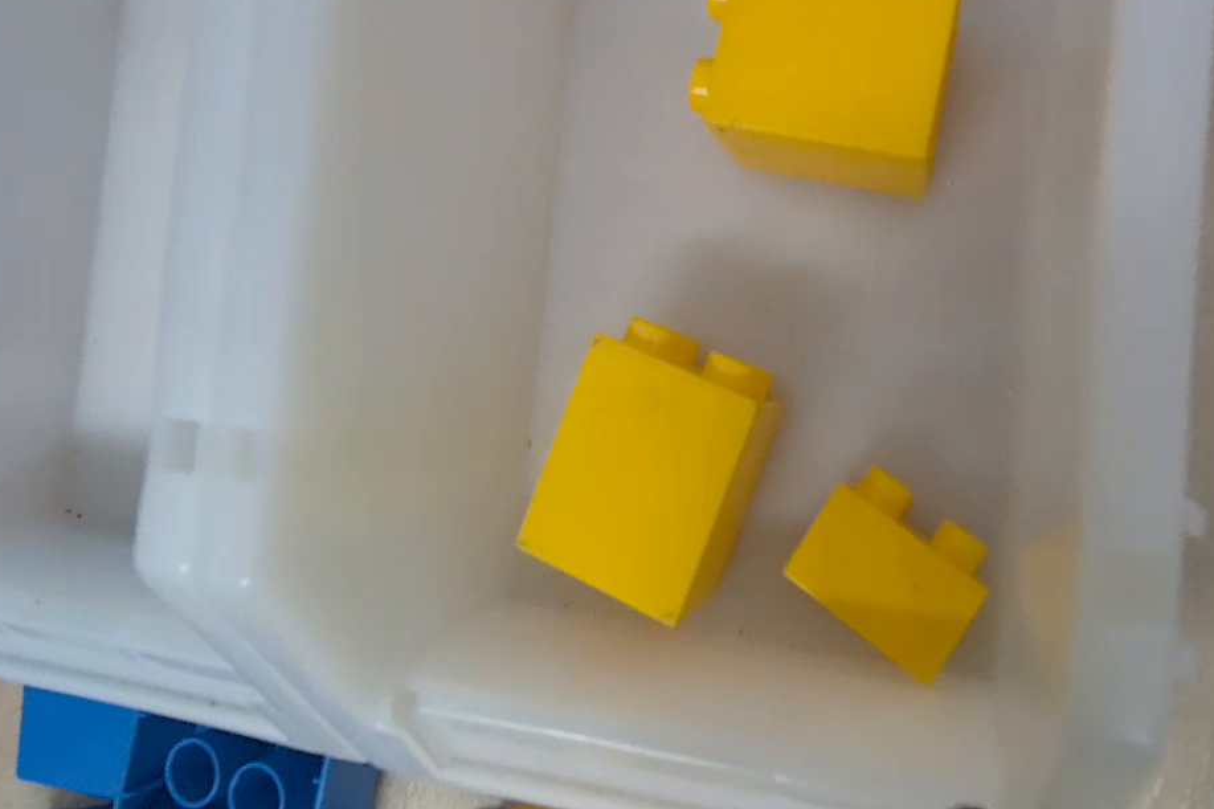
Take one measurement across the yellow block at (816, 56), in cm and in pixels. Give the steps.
Real span ~ 3.9 cm
Edges: (720, 40), (946, 79)
Apparent span = sqrt((946 - 720)**2 + (79 - 40)**2) = 229 px
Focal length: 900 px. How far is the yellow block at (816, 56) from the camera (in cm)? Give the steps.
Depth = focal length * real span / apparent span = 900 * 3.9 / 229 = 15.3 cm
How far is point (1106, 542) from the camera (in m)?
0.10
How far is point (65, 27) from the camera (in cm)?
21.3
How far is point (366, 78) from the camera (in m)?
0.13
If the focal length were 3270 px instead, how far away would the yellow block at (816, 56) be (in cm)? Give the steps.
Depth = focal length * real span / apparent span = 3270 * 3.9 / 229 = 55.7 cm
